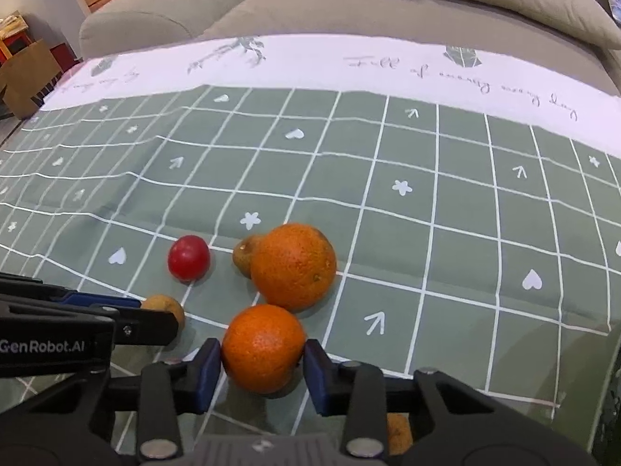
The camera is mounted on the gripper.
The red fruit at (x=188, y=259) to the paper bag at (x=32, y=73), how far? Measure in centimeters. 182.6 cm
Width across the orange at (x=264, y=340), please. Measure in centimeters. 3.2 cm
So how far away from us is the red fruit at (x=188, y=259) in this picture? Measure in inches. 8.4 in
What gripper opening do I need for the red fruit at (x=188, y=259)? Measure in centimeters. 2.7 cm
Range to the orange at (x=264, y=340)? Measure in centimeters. 13.6 cm
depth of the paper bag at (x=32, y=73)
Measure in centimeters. 128.6 cm
